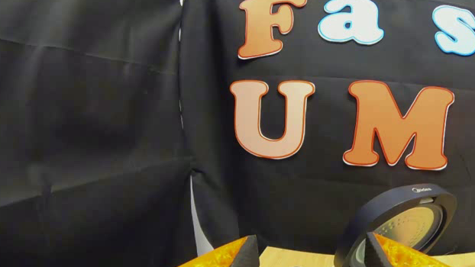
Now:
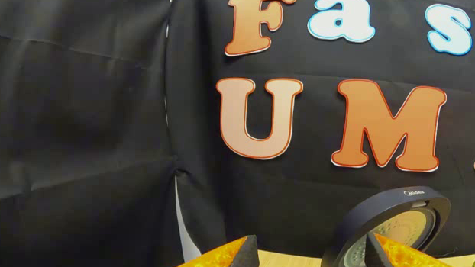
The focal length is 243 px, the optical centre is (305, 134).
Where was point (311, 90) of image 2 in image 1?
[323, 91]
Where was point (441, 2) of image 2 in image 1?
[447, 3]
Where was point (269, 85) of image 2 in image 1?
[282, 86]
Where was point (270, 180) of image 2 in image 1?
[283, 179]
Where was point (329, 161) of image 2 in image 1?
[341, 160]
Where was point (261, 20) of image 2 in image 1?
[272, 24]
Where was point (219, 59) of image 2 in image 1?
[232, 62]
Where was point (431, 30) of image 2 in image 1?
[439, 31]
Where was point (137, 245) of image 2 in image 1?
[153, 243]
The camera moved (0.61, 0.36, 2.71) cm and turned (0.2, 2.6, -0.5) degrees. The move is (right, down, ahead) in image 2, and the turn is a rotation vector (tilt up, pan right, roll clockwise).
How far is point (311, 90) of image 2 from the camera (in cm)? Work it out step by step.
Same point in image 1: (323, 91)
Lens distortion: too large to triangulate
Depth ≈ 81.3 cm
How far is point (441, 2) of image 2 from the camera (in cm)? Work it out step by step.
Same point in image 1: (447, 3)
Lens distortion: too large to triangulate
Depth ≈ 71.8 cm
